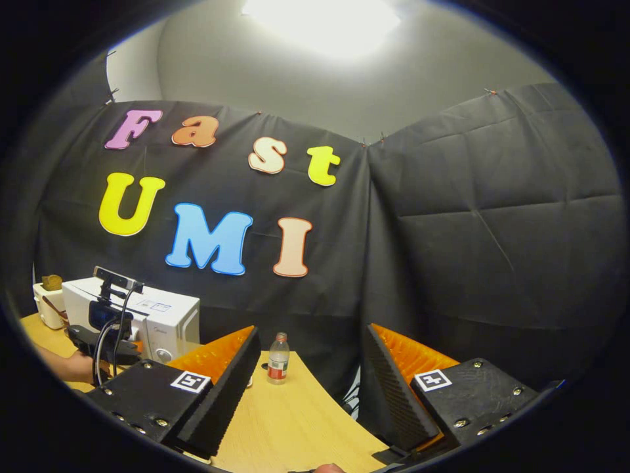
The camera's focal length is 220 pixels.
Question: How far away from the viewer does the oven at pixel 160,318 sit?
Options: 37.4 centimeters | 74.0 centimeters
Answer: 37.4 centimeters

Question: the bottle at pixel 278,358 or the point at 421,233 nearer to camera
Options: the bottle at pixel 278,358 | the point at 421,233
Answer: the bottle at pixel 278,358

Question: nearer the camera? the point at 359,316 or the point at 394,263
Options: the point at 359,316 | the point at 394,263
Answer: the point at 394,263

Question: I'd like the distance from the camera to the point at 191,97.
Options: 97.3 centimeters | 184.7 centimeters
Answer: 97.3 centimeters

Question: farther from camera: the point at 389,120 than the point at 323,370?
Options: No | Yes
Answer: Yes

